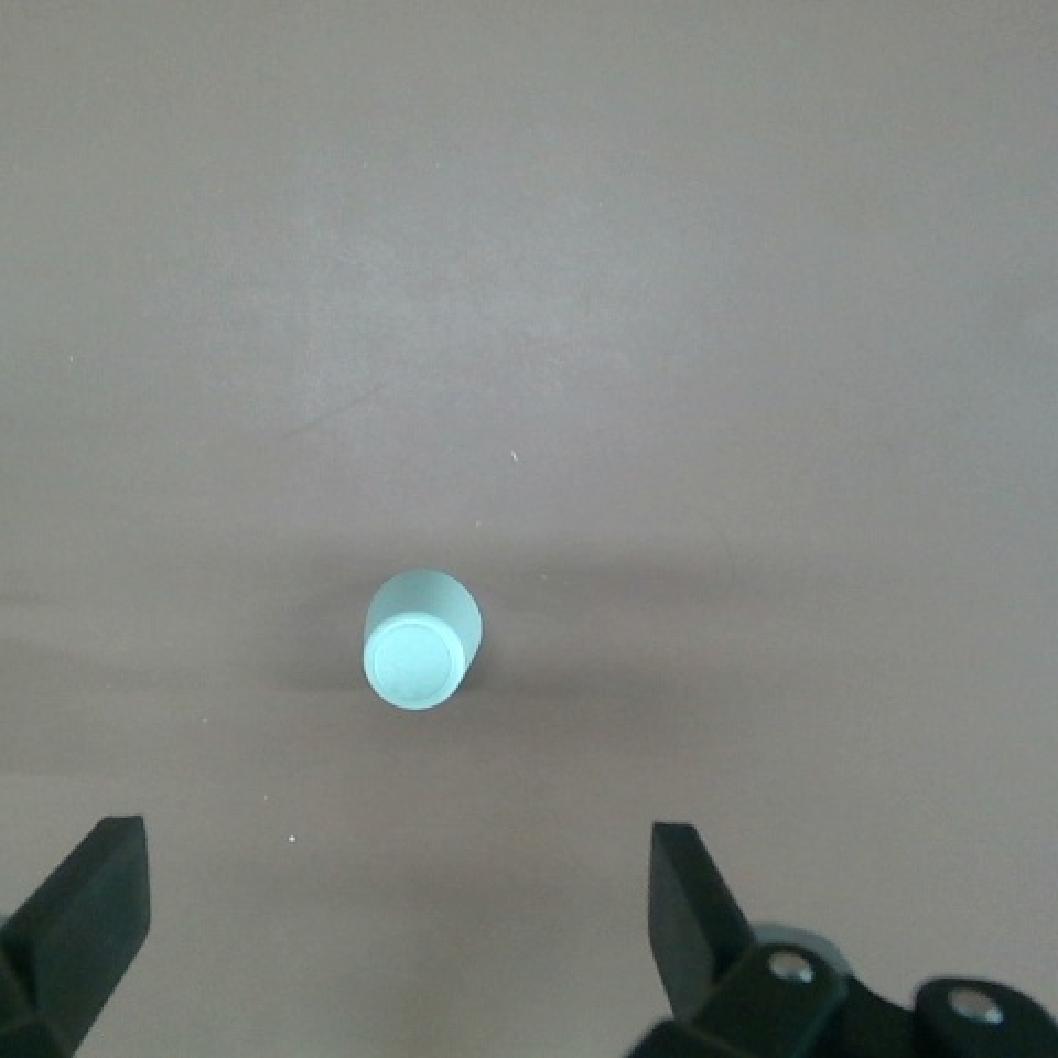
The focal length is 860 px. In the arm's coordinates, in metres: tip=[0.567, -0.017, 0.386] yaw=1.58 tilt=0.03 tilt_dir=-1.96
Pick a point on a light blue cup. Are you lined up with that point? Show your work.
Light blue cup: pixel (422, 622)
Where the gripper would land: (459, 562)
Error right in the picture ≈ -0.018 m
Error up in the picture ≈ -0.022 m
Picture right, in the arm's axes = (cos(yaw), sin(yaw)) = (cos(1.58), sin(1.58)) = (-0.009, 1.000)
Picture up, in the arm's axes = (-sin(yaw), cos(yaw)) = (-1.000, -0.009)
Move = error right × picture right + error up × picture up = -0.018 × (-0.009, 1.000) + (-0.022) × (-1.000, -0.009) = (0.022, -0.018) m
New position = tip + move = (0.567, -0.017) + (0.022, -0.018) = (0.589, -0.035) m
Length of the move = √(0.022² + (-0.018)²) = 0.028 m
Lined up (within 0.02 m)? 0.028 ≥ 0.02, so no
